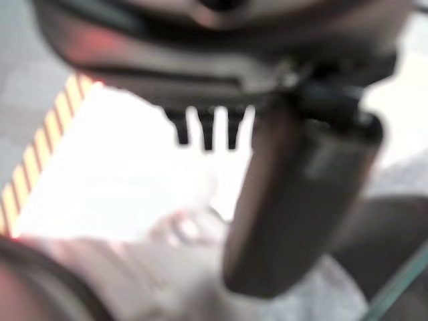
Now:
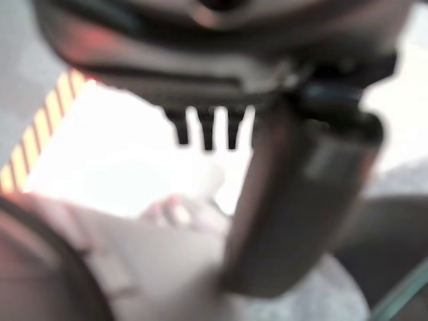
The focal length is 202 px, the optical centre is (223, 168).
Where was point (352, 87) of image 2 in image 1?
on the gripper
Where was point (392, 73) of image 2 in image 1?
on the gripper
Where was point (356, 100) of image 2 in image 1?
on the gripper
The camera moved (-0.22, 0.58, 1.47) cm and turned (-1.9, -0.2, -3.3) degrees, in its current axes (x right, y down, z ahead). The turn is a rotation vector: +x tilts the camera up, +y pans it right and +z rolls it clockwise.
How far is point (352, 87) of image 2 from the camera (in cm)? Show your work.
Match in image 1: it moves with the camera, so can't triangulate
Depth by eye ≈ 5.2 cm
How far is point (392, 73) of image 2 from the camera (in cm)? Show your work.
Match in image 1: it moves with the camera, so can't triangulate
Depth by eye ≈ 5.1 cm
